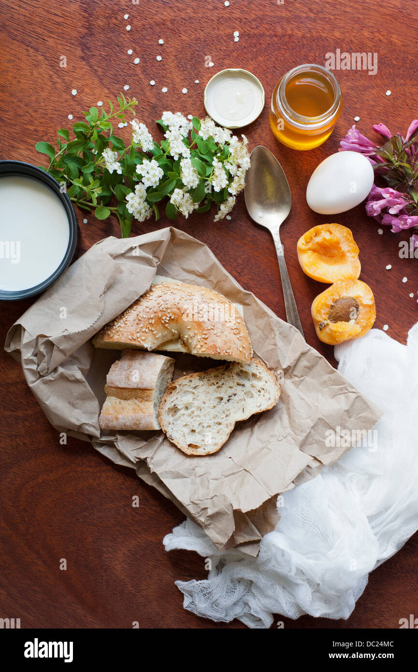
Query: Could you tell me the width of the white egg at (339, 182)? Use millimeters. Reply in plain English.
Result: The white egg at (339, 182) measures 41 mm across.
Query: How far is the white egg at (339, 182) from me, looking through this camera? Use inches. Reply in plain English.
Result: The white egg at (339, 182) is at a depth of 16.0 in.
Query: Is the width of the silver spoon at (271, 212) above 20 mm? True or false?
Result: True
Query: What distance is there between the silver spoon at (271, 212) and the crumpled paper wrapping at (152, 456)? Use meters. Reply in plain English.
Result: The distance of the silver spoon at (271, 212) from the crumpled paper wrapping at (152, 456) is about 0.210 m.
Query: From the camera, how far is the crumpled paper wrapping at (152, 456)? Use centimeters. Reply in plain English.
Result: In camera coordinates, the crumpled paper wrapping at (152, 456) has a depth of 41.4 cm.
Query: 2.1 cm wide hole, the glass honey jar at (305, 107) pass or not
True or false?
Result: False
